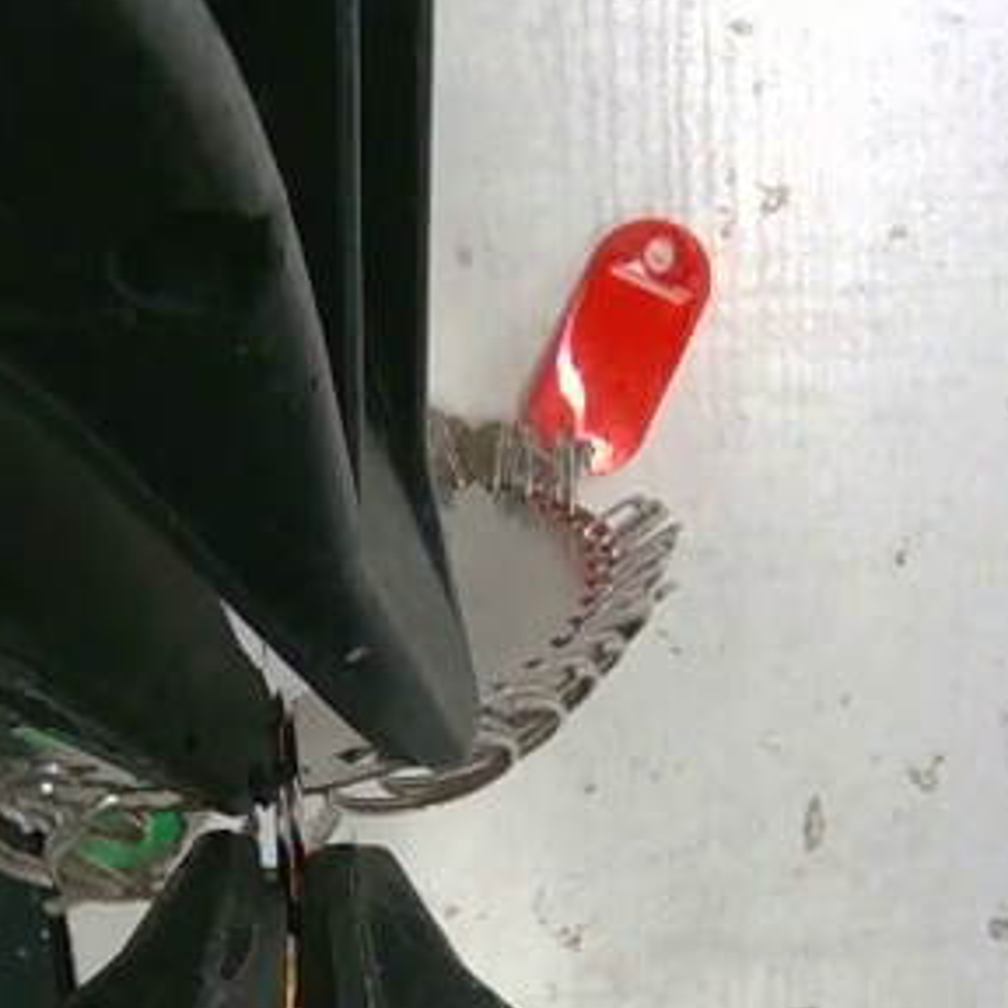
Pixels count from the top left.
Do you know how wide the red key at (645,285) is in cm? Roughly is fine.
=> ~2 cm.
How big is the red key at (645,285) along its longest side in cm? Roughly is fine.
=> ~4 cm.
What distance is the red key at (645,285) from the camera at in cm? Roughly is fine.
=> ~28 cm.
